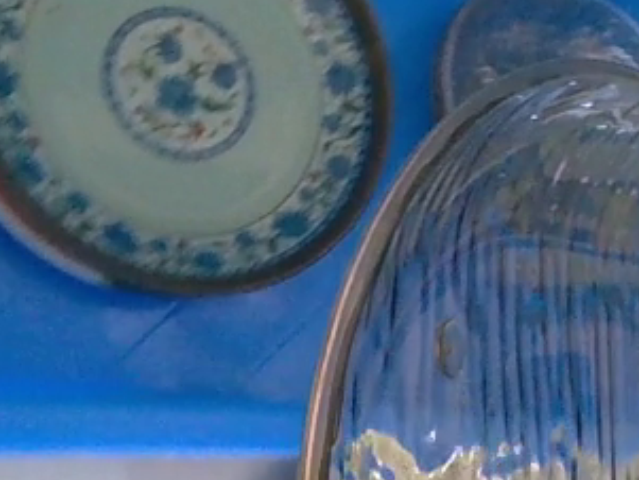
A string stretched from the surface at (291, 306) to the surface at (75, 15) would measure 12.5 cm.
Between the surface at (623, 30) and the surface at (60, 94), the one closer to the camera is the surface at (60, 94).
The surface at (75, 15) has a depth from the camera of 26.1 cm.
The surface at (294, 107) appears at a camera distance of 29.6 cm.
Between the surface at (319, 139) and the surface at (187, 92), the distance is 5.0 cm.
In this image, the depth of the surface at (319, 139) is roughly 29.8 cm.
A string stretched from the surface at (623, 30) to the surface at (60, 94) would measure 26.3 cm.
